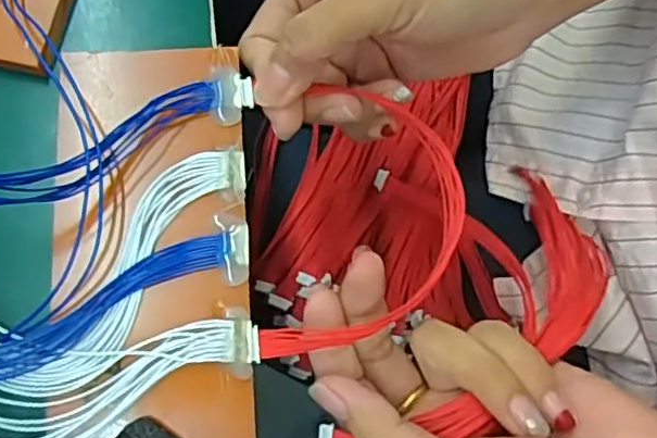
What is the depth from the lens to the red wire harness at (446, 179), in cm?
26.8
